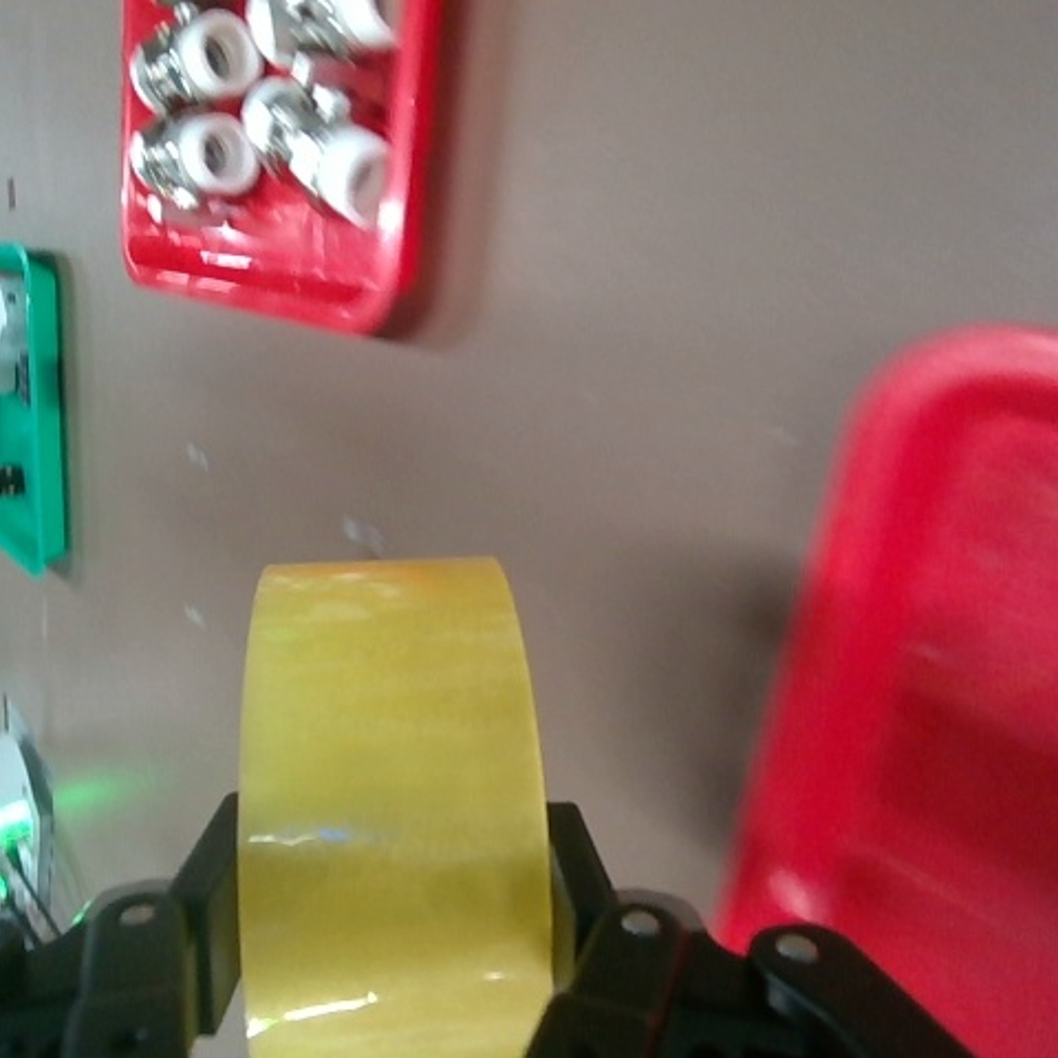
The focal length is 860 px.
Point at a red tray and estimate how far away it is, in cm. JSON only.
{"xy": [957, 803], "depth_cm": 26.7}
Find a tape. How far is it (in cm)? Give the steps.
Pixel: (395, 836)
Edges: (241, 815), (543, 807)
Size in pixels = √((543 − 241)² + (815 − 807)²) = 302 px
True size ≈ 5.1 cm
Distance = focal length × true size / size in pixels = 860 × 5.1 / 302 = 14.5 cm
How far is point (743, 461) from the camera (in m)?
0.310
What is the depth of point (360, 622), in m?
0.168
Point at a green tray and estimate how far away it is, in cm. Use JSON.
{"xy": [12, 428], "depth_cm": 97.2}
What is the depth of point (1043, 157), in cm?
23.2
